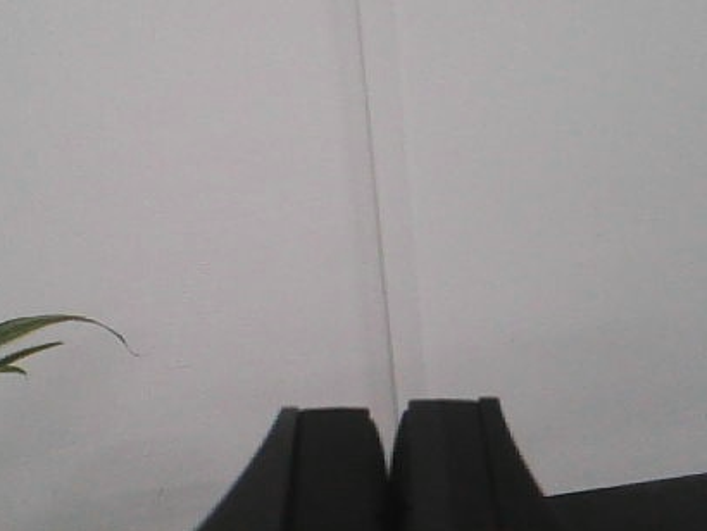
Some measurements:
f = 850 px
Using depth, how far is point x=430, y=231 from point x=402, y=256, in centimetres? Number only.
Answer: 3.0
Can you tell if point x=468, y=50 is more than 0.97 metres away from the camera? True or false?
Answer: False.
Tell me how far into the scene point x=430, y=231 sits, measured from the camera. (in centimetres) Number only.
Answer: 70.2
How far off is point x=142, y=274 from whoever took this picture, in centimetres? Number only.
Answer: 69.0
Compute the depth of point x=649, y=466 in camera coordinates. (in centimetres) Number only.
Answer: 78.4
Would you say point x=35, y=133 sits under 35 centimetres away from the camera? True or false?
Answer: False.
